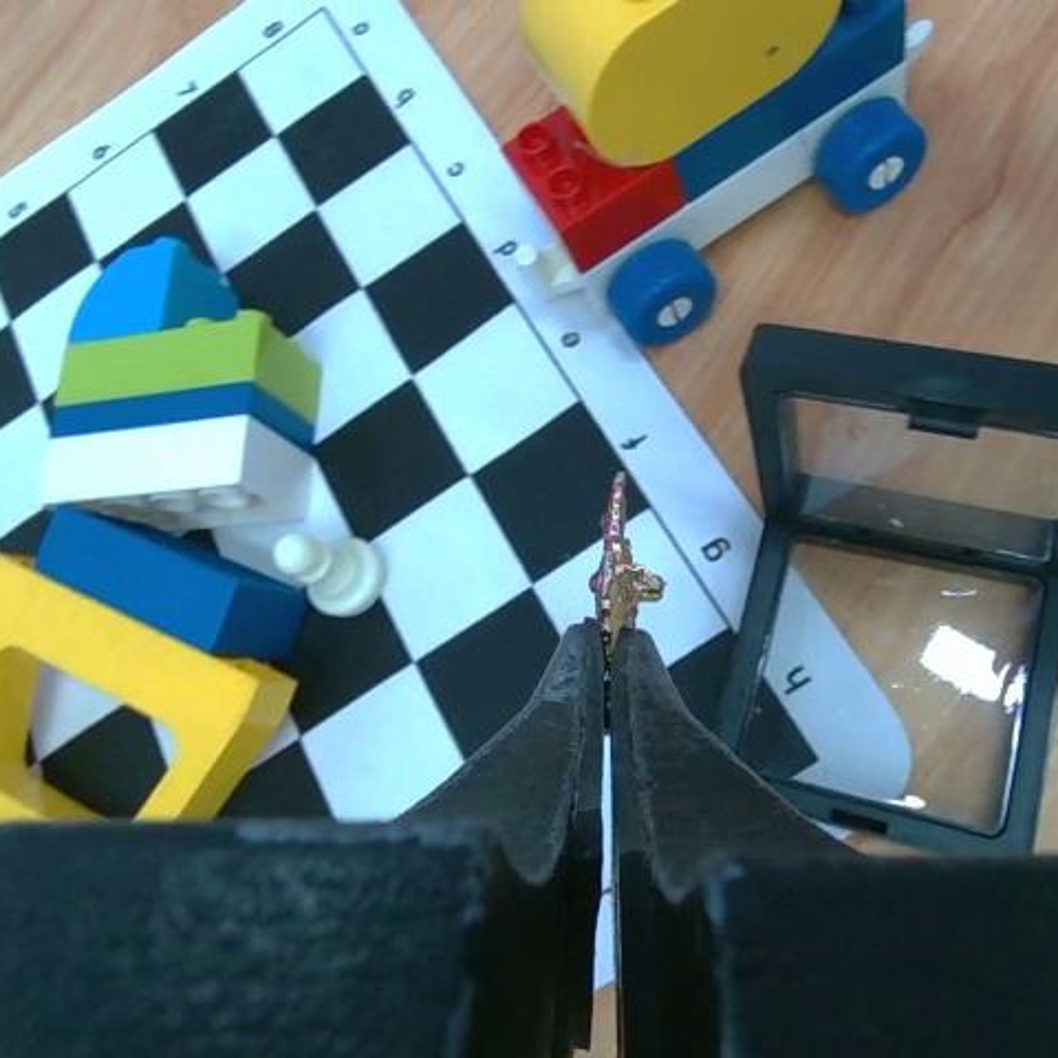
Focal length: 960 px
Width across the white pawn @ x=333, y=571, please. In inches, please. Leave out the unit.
0.8
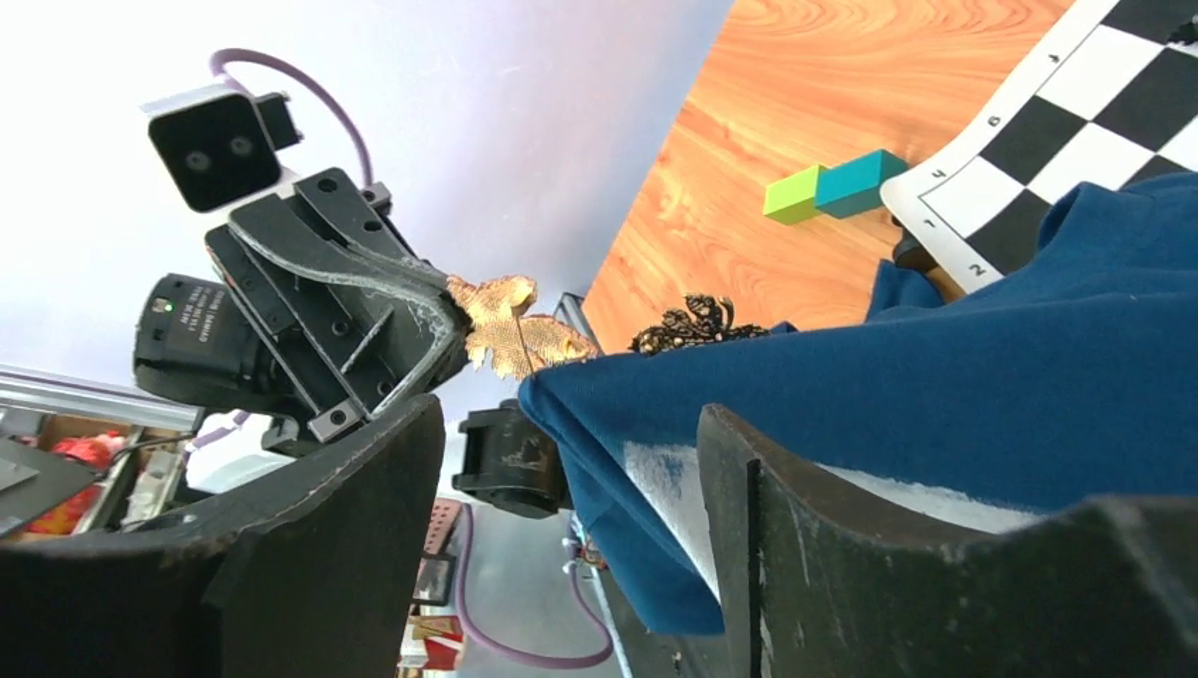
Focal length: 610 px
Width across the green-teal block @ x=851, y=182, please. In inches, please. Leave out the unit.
1.2
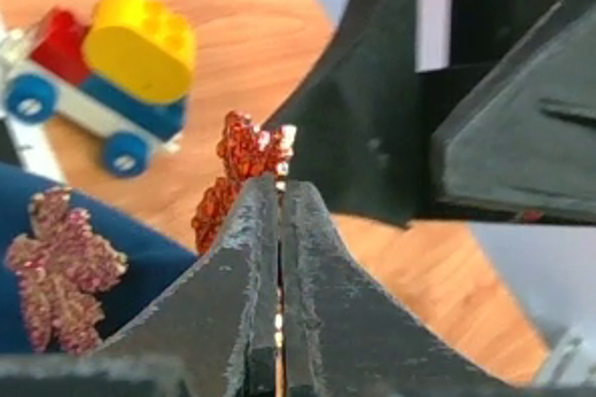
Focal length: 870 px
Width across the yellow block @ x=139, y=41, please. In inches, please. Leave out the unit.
2.4
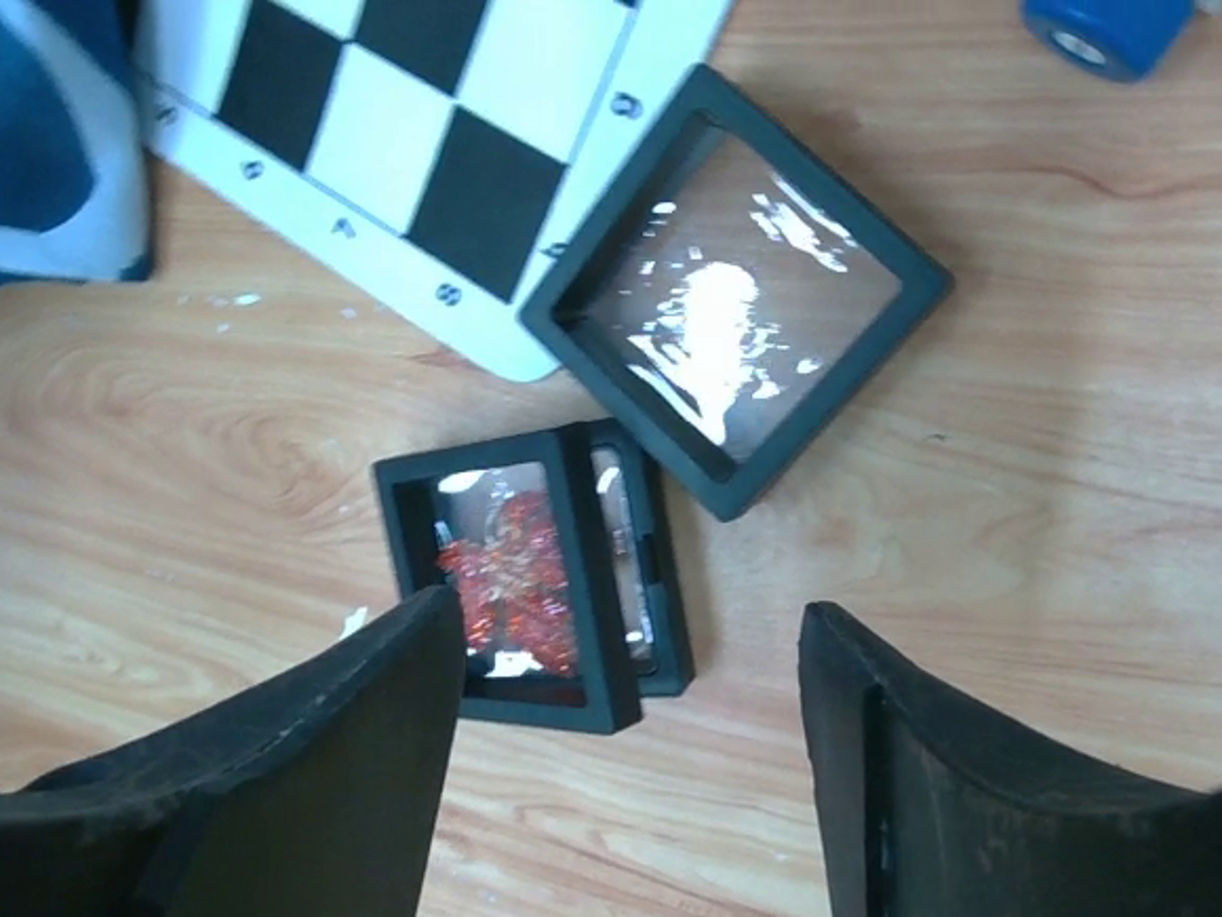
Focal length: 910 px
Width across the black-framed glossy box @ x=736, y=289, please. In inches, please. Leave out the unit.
2.7
